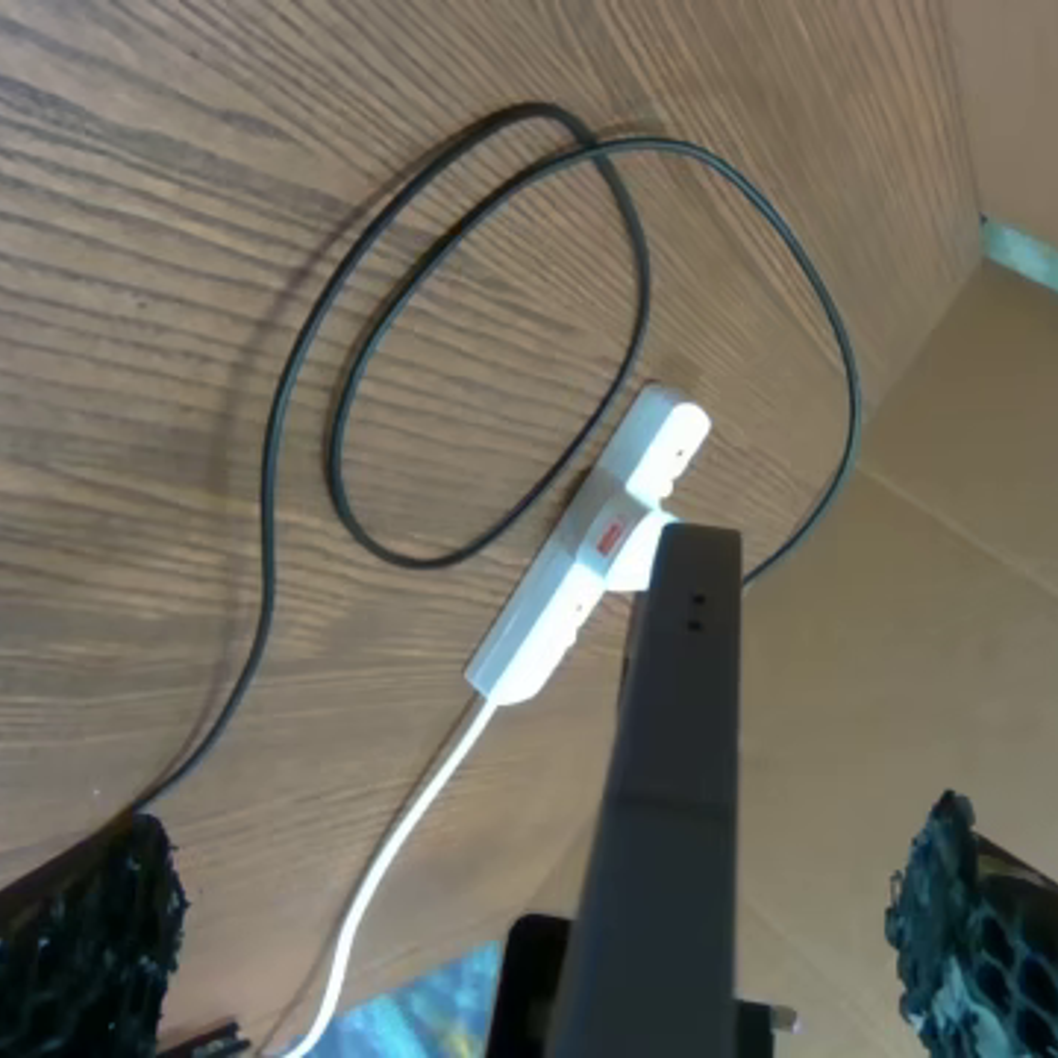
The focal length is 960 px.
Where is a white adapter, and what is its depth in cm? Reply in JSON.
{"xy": [598, 548], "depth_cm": 51.2}
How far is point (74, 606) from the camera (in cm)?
32.3
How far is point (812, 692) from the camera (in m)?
0.867
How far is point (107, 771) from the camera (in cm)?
38.5
